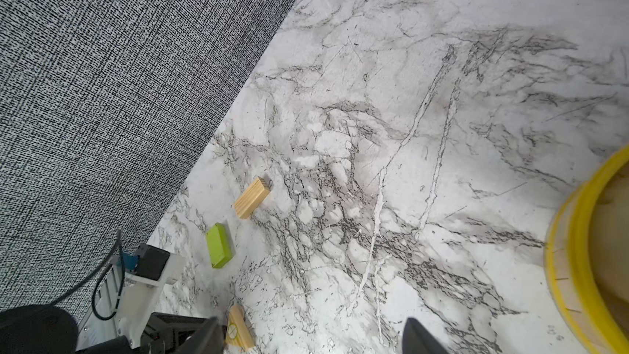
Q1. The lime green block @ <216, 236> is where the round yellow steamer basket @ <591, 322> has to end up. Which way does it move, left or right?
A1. left

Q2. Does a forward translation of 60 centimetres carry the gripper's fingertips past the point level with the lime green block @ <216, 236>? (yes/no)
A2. yes

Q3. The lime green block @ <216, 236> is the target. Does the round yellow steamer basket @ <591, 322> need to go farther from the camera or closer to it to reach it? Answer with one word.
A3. farther

